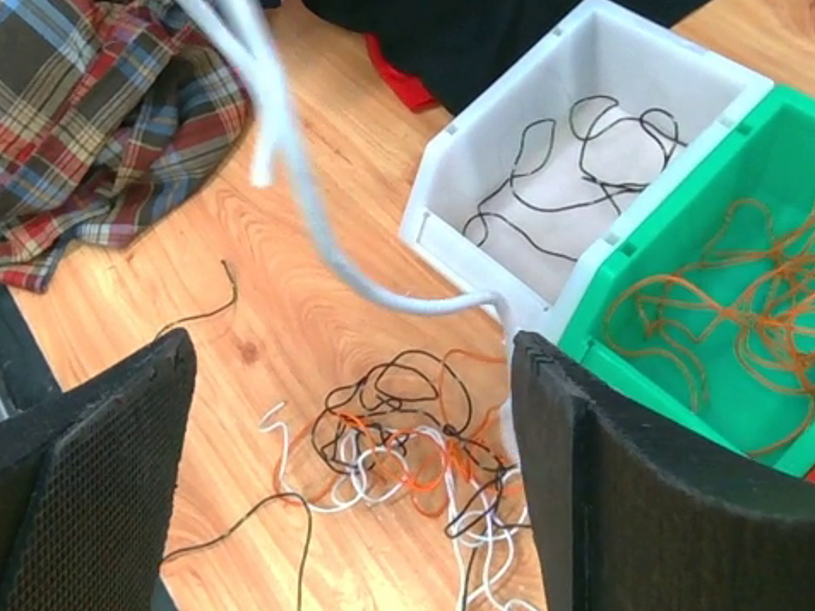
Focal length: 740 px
For someone facing the lens head-on, which arm, left or right, would have to reach across their body to touch the white bin at 615,57? -> right
Which side edge of the image, left or right, would the white bin at 615,57 reach if pushed sideways along the longest route out? -> left
